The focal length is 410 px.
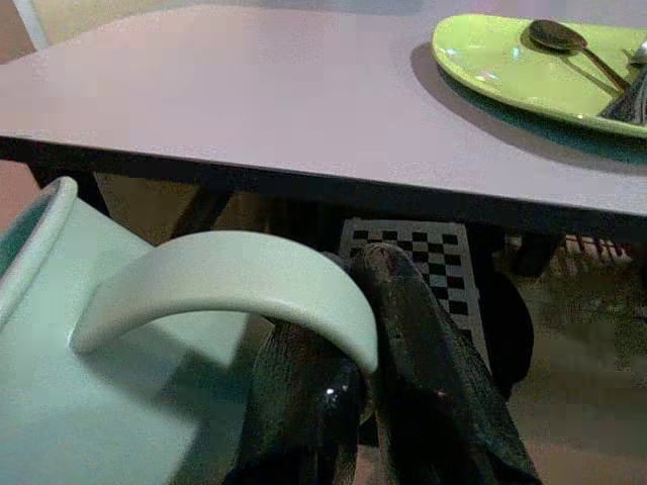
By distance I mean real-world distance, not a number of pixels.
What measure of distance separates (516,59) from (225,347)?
13.33 inches

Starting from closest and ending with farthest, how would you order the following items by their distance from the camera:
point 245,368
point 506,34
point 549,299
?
1. point 245,368
2. point 506,34
3. point 549,299

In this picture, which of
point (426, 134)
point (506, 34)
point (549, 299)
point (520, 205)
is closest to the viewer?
point (520, 205)

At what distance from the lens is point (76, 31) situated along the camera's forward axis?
415 millimetres

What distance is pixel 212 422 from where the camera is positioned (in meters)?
0.09

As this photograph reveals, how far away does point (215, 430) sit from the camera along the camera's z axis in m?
0.09

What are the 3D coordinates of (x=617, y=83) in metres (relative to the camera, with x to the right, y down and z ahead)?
(0.219, -0.115, 0.298)

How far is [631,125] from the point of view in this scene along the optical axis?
0.23 metres

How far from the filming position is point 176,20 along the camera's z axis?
1.381 feet

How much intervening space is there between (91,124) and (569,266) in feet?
3.87

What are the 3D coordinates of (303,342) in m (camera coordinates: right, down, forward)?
(-0.003, 0.016, 0.064)

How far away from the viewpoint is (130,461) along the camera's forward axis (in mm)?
72

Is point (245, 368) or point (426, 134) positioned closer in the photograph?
point (245, 368)

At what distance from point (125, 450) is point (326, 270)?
0.05 metres

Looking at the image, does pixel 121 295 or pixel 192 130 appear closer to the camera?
pixel 121 295

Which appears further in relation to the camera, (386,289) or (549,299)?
(549,299)

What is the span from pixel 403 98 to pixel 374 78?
0.04 metres

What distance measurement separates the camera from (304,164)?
206 mm

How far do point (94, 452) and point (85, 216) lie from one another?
0.150 ft

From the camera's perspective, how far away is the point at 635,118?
0.25 meters

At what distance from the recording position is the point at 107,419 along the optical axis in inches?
2.77

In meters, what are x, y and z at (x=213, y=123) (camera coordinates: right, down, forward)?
(-0.063, -0.067, 0.235)

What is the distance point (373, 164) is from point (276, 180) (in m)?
0.05
